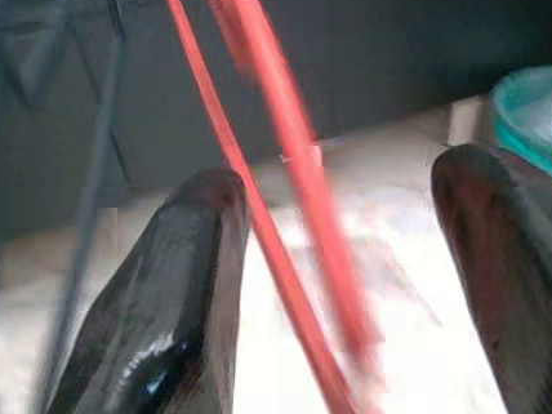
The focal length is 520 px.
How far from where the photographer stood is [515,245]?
0.07m

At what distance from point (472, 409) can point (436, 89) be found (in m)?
0.53

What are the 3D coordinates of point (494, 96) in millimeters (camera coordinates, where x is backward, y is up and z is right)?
(-919, 199, 391)

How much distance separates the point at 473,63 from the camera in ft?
2.95

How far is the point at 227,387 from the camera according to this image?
71mm

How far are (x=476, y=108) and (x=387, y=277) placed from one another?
37.1 centimetres

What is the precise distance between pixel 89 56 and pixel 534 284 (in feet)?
2.13

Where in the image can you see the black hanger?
(89, 195)

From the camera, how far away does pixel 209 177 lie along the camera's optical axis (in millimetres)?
89

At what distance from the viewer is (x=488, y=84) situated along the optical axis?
3.082 ft

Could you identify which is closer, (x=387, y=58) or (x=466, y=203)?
(x=466, y=203)

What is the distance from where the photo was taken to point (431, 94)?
91.0 cm

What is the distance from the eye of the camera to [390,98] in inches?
34.91

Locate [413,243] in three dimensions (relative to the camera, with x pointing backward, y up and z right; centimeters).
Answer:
(-104.8, -7.3, 27.8)

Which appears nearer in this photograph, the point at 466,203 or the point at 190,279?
the point at 190,279

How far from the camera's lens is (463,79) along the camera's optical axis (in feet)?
3.00
